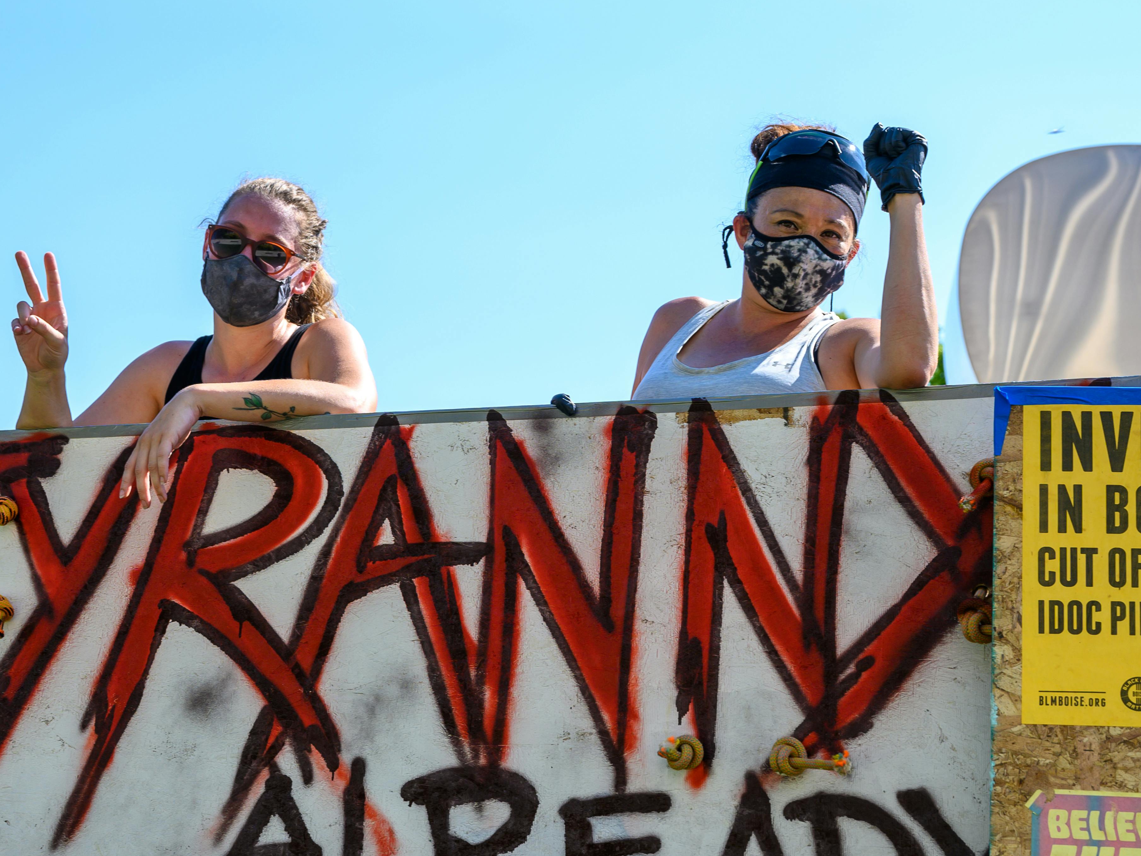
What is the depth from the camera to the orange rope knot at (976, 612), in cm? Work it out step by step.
Opposite edges: (980, 586), (979, 644)
Real size parallel to the image plane ≈ 13.0 cm
Apparent size = √((980 − 979)² + (644 − 586)²) = 58 px
Focal length ≈ 1680 px
Depth = focal length × real size / apparent size = 1680 × 13.0 / 58 = 376.6 cm
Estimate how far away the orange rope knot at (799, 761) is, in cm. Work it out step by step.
Opposite edges: (768, 757), (848, 757)
Real size parallel to the image plane ≈ 18.1 cm
Apparent size = 848 − 768 = 80 px
Depth = focal length × real size / apparent size = 1680 × 18.1 / 80 = 380.1 cm
